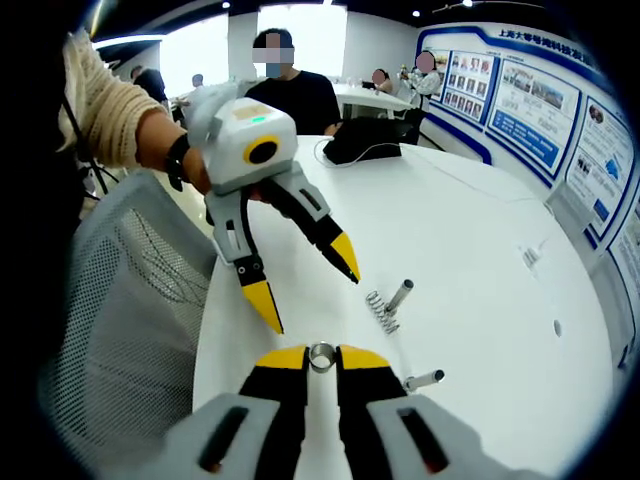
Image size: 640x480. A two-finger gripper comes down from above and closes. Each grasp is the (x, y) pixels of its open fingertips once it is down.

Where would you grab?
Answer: [[409, 374], [434, 387]]

